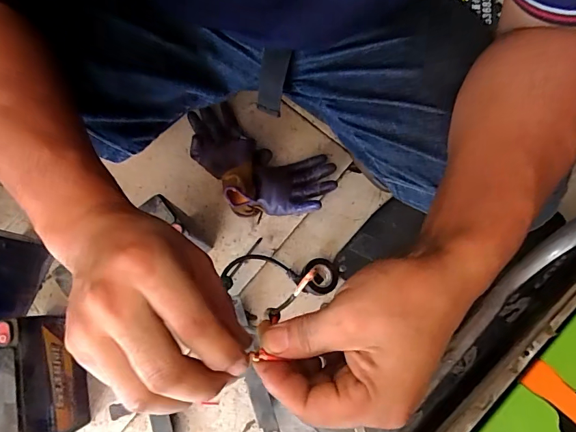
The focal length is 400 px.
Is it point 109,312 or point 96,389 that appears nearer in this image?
point 109,312

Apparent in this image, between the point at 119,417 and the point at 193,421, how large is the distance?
0.120 m

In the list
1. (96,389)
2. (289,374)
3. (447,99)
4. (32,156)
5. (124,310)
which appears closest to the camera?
(124,310)

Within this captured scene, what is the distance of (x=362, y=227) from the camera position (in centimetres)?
70.4

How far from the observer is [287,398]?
0.225m

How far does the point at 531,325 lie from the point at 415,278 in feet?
0.787

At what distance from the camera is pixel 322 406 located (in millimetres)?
217

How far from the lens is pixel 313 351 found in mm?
235

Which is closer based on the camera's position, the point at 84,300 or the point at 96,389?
the point at 84,300

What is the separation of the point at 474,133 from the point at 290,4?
0.721ft

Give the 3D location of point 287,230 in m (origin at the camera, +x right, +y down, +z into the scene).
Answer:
(-0.001, 0.026, 0.710)

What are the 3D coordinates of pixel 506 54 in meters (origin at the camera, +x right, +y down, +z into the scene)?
(0.166, -0.123, 0.304)

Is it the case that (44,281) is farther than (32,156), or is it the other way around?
(44,281)

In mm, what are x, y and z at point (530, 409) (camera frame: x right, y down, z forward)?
(236, 188, 387)

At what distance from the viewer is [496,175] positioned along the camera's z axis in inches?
10.00

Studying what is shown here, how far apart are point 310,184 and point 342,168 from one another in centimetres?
8.0

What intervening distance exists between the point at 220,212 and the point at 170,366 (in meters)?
0.530

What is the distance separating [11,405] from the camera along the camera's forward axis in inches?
19.70

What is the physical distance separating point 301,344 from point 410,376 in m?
0.063

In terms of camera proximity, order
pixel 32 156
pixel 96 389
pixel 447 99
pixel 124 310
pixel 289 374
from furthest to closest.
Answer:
pixel 96 389
pixel 447 99
pixel 32 156
pixel 289 374
pixel 124 310

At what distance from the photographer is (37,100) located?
28.9cm

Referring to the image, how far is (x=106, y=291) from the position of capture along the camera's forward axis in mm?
208

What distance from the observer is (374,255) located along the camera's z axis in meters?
0.686
